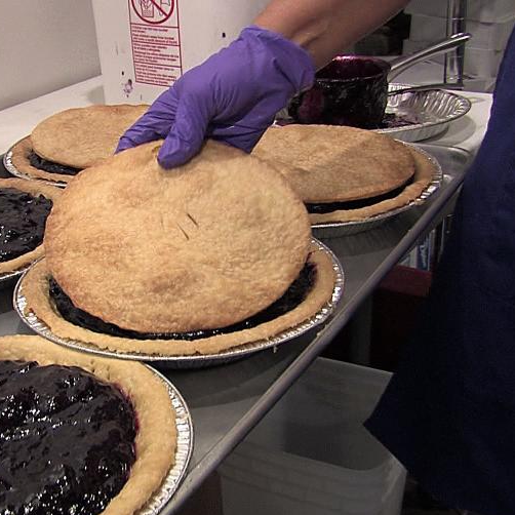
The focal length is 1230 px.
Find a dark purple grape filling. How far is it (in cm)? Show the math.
Pixel: (246, 323)
Opposite edges: (66, 319), (302, 303)
Size in pixels = sqrt((302 - 66)^2 + (319 - 303)^2) = 237 px
Physical size: about 18.3 cm
Depth = focal length * physical size / size in pixels = 1230 * 18.3 / 237 = 95.0 cm
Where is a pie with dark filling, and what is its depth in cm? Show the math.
Pixel: (177, 255)
Opposite edges: (24, 277), (325, 252)
Size in pixels = sqrt((325 - 24)^2 + (277 - 252)^2) = 302 px
Physical size: about 23.3 cm
Depth = focal length * physical size / size in pixels = 1230 * 23.3 / 302 = 94.9 cm
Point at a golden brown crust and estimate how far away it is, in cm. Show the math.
Pixel: (174, 348)
Opposite edges: (27, 308), (328, 299)
Size in pixels = sqrt((328 - 27)^2 + (308 - 299)^2) = 301 px
Physical size: about 22.4 cm
Depth = focal length * physical size / size in pixels = 1230 * 22.4 / 301 = 91.5 cm
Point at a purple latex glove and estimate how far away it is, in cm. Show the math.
Pixel: (226, 97)
Opposite edges: (117, 151), (304, 50)
Size in pixels = sqrt((304 - 117)^2 + (151 - 50)^2) = 213 px
Physical size: about 17.5 cm
Depth = focal length * physical size / size in pixels = 1230 * 17.5 / 213 = 101.1 cm
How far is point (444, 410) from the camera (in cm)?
102.1
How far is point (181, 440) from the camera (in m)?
0.815
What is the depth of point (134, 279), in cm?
92.8
